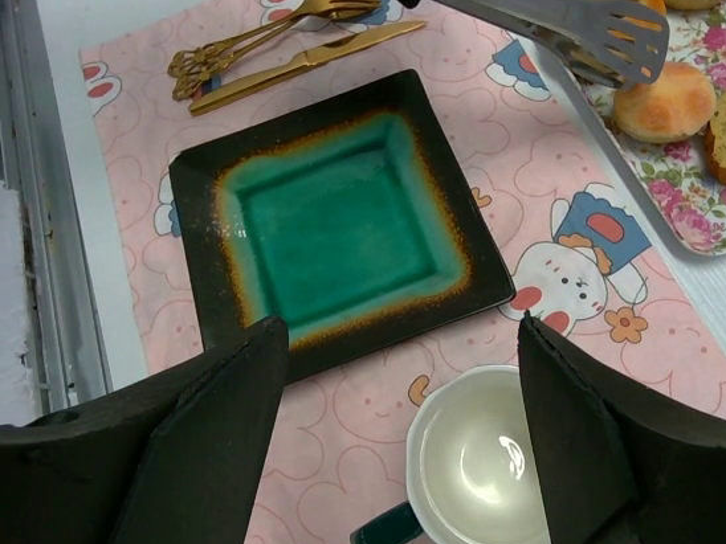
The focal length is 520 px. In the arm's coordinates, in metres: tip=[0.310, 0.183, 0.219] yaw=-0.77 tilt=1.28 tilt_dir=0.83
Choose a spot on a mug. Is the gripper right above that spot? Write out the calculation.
Mug: at (472, 482)
Going straight down, the gripper lands at: (438, 416)
Error right in the picture: about 0.021 m
Error up in the picture: about -0.039 m
Picture right, in the arm's axes = (cos(yaw), sin(yaw)) = (cos(-0.77), sin(-0.77)) = (0.718, -0.696)
Picture up, in the arm's axes = (-sin(yaw), cos(yaw)) = (0.696, 0.718)
Move = error right * picture right + error up * picture up = 0.021 * (0.718, -0.696) + (-0.039) * (0.696, 0.718) = (-0.012, -0.043) m
New position = tip + move = (0.310, 0.183) + (-0.012, -0.043) = (0.298, 0.140) m
Length of the move = sqrt((-0.012)^2 + (-0.043)^2) = 0.045 m
Lined up (within 0.02 m)? 0.045 >= 0.02, so no
